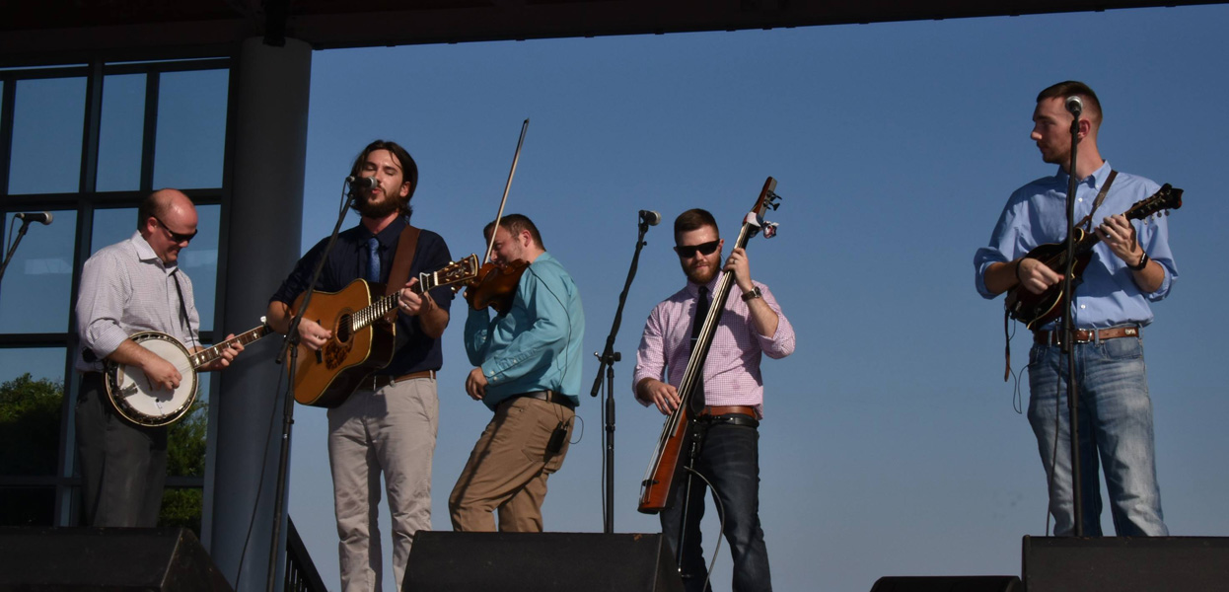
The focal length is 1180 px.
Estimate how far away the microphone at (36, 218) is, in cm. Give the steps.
Opposite edges: (14, 217), (53, 217)
True size parallel to the image plane ≈ 14.5 cm
Size in pixels = 53 - 14 = 39 px
Depth = focal length × true size / size in pixels = 1180 × 14.5 / 39 = 438.7 cm
